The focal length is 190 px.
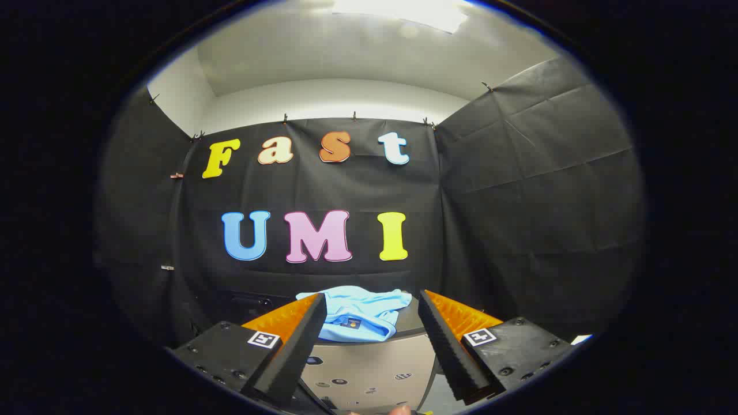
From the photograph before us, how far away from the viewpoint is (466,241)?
0.95 m

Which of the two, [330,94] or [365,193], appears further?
[330,94]

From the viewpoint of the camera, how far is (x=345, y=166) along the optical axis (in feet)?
3.71

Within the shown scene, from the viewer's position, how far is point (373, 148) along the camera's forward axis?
1.21m

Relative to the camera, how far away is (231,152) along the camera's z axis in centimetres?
98.5

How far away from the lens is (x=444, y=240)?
3.656ft

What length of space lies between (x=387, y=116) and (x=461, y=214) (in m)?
1.06

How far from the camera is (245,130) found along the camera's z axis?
3.446 ft

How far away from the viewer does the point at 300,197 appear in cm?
101.8

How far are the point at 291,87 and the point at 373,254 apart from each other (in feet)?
7.31

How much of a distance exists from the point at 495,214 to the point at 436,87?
258.7 cm

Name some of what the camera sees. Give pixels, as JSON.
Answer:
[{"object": "washing machine", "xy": [375, 371]}, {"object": "bright light panel", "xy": [403, 11]}]

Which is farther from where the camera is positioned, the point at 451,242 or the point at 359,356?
the point at 451,242

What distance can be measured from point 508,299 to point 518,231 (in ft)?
1.18

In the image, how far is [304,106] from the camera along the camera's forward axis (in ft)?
4.87

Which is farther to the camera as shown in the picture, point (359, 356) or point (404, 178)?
point (404, 178)

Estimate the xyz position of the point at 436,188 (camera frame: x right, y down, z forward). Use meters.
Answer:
(0.415, -0.211, 1.210)

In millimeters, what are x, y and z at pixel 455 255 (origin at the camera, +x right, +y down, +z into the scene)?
(466, 267, 1007)
